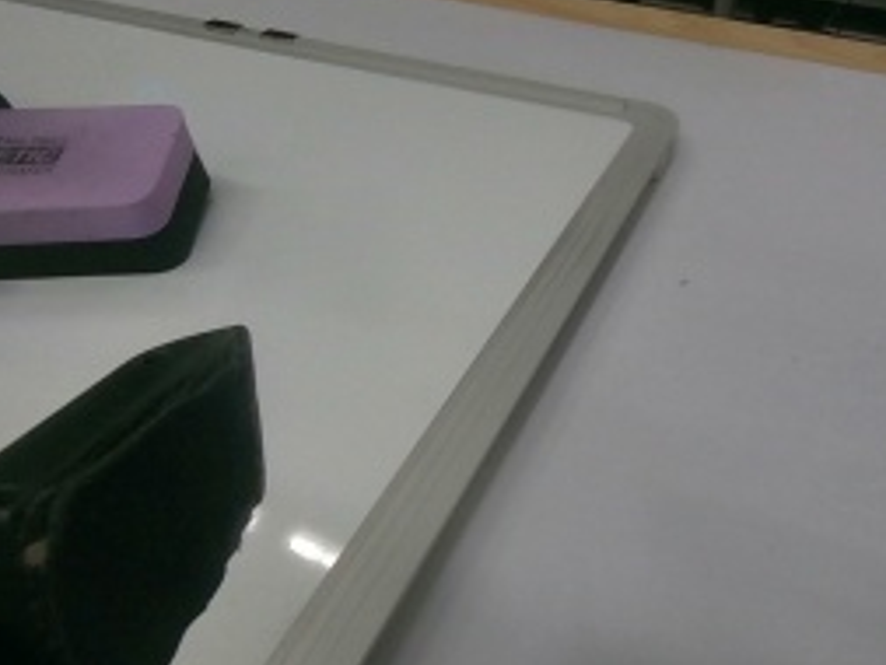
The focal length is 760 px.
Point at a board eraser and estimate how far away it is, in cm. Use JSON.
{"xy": [61, 187], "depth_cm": 21.5}
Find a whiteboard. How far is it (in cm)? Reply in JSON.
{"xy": [425, 187], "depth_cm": 27.2}
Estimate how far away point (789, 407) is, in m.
0.206
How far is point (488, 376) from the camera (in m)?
0.199
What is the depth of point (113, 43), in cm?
36.1
